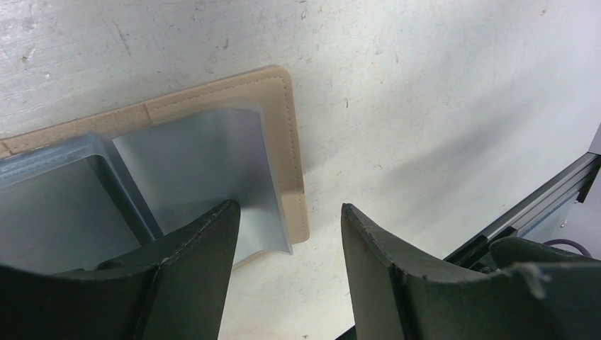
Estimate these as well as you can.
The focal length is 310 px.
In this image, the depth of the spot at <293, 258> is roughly 201 millimetres.
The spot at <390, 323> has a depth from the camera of 69 millimetres.
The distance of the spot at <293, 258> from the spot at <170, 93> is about 129 millimetres.
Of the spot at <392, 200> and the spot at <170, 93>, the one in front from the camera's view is the spot at <170, 93>.
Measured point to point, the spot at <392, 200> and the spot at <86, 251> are 189 millimetres apart.
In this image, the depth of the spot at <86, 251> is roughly 124 millimetres.
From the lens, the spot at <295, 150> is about 161 millimetres away.
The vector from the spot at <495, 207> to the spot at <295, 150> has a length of 293 millimetres.
